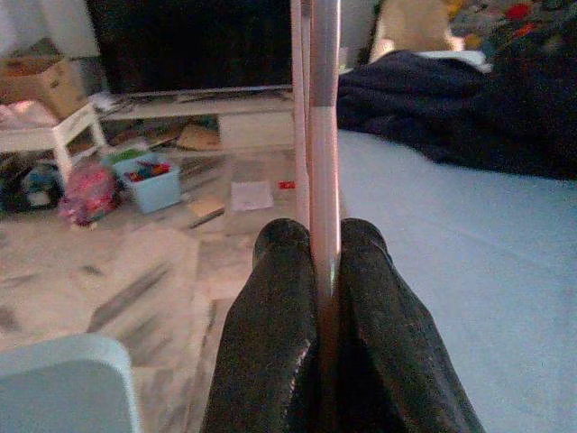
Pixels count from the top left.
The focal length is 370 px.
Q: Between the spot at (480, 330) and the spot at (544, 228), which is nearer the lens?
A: the spot at (480, 330)
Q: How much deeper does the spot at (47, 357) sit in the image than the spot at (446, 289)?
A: approx. 9.4 cm
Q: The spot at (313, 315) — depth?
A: approx. 6.2 cm
